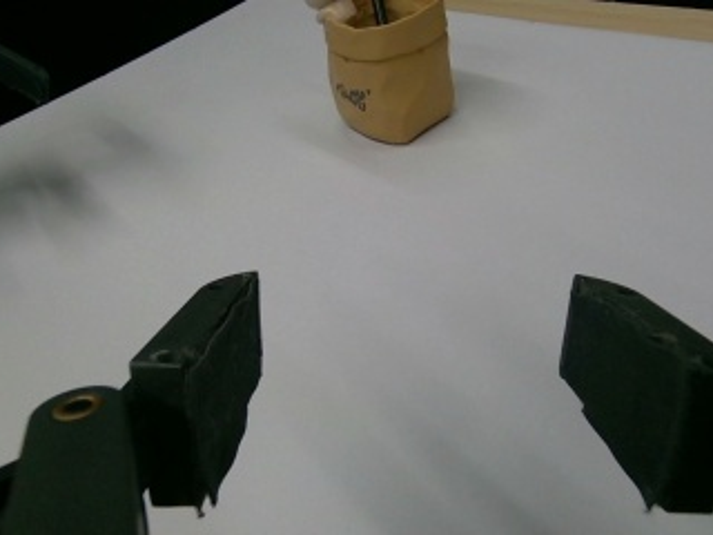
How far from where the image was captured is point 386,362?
207 mm

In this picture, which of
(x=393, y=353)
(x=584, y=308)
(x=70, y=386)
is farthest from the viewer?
(x=70, y=386)

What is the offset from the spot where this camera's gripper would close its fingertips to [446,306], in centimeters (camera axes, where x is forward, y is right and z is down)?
(10.7, 3.0, 1.1)

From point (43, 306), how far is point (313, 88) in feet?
0.853

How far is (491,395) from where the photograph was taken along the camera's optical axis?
18.5cm

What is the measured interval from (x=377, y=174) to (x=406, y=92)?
5.2 cm

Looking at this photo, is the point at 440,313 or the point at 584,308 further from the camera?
the point at 440,313

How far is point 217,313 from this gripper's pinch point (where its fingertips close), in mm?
46

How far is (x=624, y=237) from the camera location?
0.220 meters

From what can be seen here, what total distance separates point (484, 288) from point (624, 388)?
5.64 inches

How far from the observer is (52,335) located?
0.275 m

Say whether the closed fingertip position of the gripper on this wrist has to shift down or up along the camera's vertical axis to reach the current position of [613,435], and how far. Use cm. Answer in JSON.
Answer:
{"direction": "down", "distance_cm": 2.2}

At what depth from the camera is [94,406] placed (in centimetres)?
6.5

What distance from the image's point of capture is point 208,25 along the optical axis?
617 millimetres

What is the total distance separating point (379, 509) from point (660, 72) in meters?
0.312

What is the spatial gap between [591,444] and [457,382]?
0.169 feet

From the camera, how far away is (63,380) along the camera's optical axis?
0.249 m

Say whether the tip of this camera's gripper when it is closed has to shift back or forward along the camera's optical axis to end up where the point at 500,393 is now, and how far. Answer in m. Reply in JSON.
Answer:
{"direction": "forward", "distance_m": 0.072}

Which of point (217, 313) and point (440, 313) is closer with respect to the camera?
point (217, 313)

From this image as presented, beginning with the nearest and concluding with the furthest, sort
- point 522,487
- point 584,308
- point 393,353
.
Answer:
point 584,308
point 522,487
point 393,353

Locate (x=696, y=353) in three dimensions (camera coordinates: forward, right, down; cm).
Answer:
(6.8, 4.9, 1.2)

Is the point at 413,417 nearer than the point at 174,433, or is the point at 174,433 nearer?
the point at 174,433

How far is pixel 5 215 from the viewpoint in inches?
15.36

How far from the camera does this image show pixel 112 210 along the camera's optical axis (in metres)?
0.353

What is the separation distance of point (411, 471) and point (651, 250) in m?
0.143

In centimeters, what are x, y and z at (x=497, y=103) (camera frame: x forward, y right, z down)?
(32.4, 9.6, -11.0)

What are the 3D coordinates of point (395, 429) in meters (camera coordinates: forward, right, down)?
(0.185, 0.015, 0.062)
